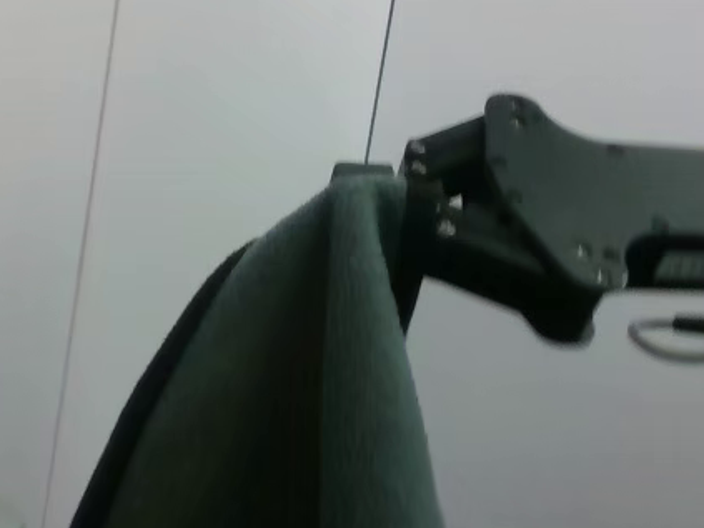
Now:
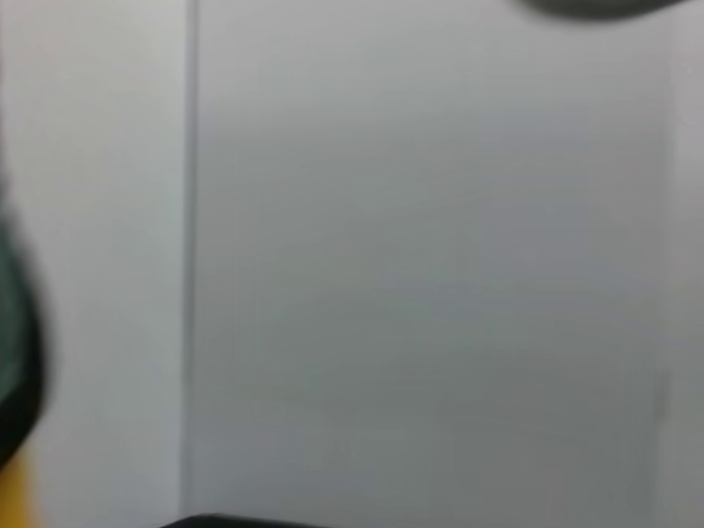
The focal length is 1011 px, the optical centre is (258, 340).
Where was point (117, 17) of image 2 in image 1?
[305, 101]
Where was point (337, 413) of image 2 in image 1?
[461, 468]
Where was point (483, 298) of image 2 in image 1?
[610, 381]
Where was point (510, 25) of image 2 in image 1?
[664, 133]
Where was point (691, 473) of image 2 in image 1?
out of view
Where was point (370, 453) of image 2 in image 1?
[488, 508]
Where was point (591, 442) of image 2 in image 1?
[698, 526]
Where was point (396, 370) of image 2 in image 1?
[521, 436]
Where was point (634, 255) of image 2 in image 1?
out of view
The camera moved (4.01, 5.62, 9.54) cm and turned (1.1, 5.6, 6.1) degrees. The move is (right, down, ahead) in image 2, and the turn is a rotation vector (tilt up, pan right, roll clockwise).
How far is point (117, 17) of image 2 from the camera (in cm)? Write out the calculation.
Same point in image 1: (305, 101)
Lens distortion: small
Corrected for the turn = (305, 101) rotated by (-1.1, -5.6, -6.1) degrees = (182, 123)
Disparity in y = 123 - 17 = 106 px
Pixels from centre = 123 - 340 = -217 px
Depth = (focal length * move down - pixels from centre * move ahead) / disparity = (1011 * 5.62 - (-217) * 9.54) / 106 = (5681.82 - (-2070.18)) / 106 = 7752 / 106 = 73.1 cm
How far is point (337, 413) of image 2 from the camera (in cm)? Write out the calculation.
Same point in image 1: (461, 468)
Lens distortion: small
Corrected for the turn = (461, 468) rotated by (-1.1, -5.6, -6.1) degrees = (374, 469)
Disparity in y = 469 - 413 = 56 px
Pixels from centre = 469 - 340 = 129 px
Depth = (focal length * move down - pixels from centre * move ahead) / disparity = (1011 * 5.62 - 129 * 9.54) / 56 = (5681.82 - 1230.66) / 56 = 4451.16 / 56 = 79.5 cm
